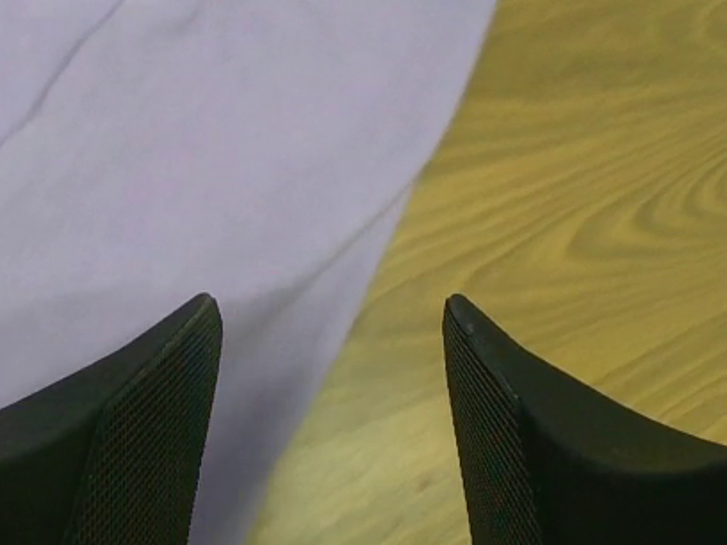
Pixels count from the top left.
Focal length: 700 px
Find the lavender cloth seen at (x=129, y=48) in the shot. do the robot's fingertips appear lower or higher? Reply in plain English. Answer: In the shot, the robot's fingertips appear lower than the lavender cloth seen at (x=129, y=48).
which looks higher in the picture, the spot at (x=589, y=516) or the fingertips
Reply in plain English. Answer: In the picture, the fingertips appear higher than the spot at (x=589, y=516).
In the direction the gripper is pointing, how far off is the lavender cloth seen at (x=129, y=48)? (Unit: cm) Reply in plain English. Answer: Moving straight along its axis, the tool tip reaches the level of the lavender cloth seen at (x=129, y=48) after 7.0 cm.
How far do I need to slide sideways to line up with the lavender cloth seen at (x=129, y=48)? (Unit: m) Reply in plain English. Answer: The sideways correction needed to align the end effector with the lavender cloth seen at (x=129, y=48) is 0.053 m left.
